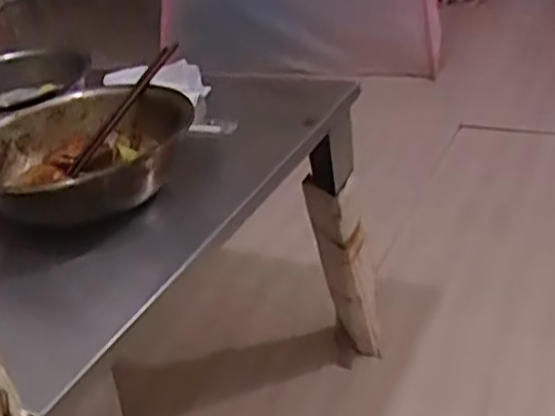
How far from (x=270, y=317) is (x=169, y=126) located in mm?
542

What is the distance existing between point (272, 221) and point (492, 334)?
1.329 feet

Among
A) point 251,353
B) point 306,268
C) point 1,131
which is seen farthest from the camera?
point 306,268

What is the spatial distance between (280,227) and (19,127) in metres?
0.54

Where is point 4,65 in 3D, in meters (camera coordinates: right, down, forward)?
(-0.374, -0.196, 0.992)

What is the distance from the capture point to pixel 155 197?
31.23 inches

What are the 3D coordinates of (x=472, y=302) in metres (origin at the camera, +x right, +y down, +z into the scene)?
(0.315, 0.153, 1.190)

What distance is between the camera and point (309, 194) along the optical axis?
101.5cm

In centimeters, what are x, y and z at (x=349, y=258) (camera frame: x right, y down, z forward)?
(10.2, 7.1, 103.6)

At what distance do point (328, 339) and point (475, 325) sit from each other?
23.7cm

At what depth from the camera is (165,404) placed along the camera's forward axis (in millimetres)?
1203

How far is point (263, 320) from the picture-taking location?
1292 mm

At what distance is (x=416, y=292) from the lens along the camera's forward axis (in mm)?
1160

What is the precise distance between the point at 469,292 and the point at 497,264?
0.214 feet

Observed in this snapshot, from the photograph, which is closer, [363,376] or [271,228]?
[363,376]

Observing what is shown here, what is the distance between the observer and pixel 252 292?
50.43 inches

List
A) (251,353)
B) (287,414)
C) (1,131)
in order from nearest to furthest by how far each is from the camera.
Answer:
(1,131)
(287,414)
(251,353)

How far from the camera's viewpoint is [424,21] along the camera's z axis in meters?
1.86

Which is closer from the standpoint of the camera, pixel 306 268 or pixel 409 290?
pixel 409 290

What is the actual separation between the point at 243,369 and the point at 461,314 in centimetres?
36.4

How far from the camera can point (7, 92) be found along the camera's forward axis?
38.95 inches

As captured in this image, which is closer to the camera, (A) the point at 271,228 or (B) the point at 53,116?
(B) the point at 53,116

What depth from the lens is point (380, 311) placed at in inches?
44.75
